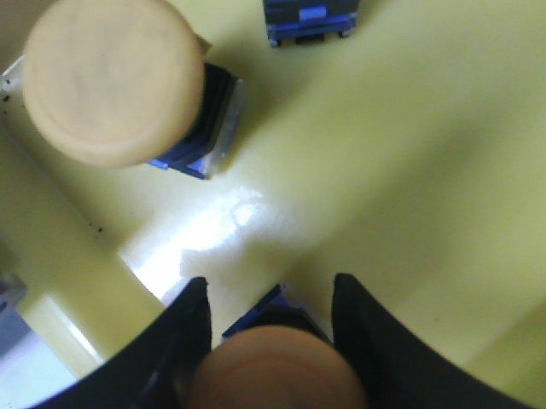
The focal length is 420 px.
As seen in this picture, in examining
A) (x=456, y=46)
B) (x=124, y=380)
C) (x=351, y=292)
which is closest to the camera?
(x=124, y=380)

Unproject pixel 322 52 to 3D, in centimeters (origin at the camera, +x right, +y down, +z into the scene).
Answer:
(2.0, -5.3, 15.8)

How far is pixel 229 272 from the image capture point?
16.4cm

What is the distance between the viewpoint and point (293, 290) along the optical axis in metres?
0.162

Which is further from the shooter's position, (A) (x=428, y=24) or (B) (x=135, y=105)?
(A) (x=428, y=24)

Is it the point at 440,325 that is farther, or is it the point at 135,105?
the point at 440,325

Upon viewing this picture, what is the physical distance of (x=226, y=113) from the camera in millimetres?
138

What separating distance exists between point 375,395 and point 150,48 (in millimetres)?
79

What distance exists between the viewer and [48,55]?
0.288 feet

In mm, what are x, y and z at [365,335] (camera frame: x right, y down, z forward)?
(19, 28, 83)

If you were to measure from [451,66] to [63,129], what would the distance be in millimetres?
132

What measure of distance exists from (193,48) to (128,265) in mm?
106

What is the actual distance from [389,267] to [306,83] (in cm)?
7.6

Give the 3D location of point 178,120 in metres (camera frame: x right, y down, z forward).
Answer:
(-0.019, -0.015, 0.087)

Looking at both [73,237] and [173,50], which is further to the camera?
[73,237]

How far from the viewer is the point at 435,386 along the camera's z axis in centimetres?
6.5

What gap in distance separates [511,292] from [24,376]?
19.2 cm

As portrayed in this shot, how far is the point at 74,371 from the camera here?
138mm

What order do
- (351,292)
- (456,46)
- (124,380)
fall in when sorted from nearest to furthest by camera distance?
(124,380) < (351,292) < (456,46)

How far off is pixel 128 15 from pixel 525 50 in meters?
0.138

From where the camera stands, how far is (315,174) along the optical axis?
0.160 metres

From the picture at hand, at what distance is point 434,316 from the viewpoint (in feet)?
0.519

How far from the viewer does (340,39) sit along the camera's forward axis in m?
0.157
